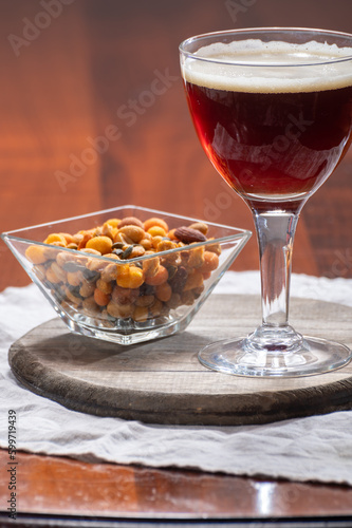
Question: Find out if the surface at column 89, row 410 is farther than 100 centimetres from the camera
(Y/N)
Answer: N

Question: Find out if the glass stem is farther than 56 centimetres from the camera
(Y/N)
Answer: Y

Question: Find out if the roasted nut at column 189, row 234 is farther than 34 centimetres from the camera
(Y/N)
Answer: Y

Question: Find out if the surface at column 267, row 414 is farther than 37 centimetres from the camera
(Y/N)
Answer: Y

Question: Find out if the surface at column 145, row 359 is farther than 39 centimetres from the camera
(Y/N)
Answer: Y

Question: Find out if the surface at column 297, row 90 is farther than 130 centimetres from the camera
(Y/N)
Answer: N

